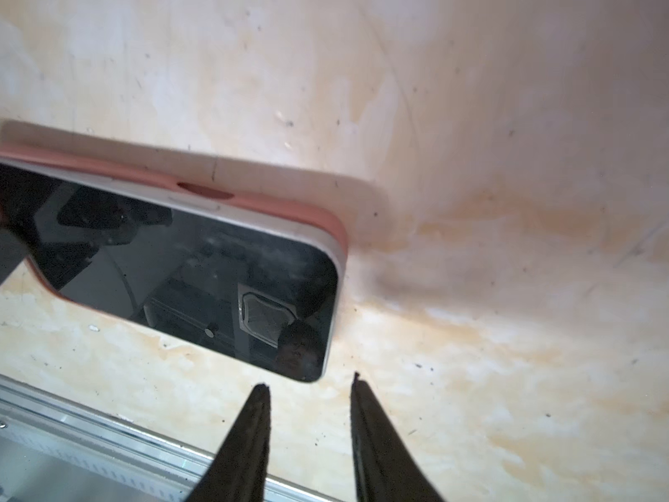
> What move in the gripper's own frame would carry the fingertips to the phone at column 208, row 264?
left 1.4 in, up 1.4 in, forward 1.1 in
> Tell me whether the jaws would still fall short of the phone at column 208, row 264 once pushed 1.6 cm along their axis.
yes
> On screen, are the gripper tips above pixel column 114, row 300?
no
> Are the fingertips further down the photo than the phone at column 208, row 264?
yes
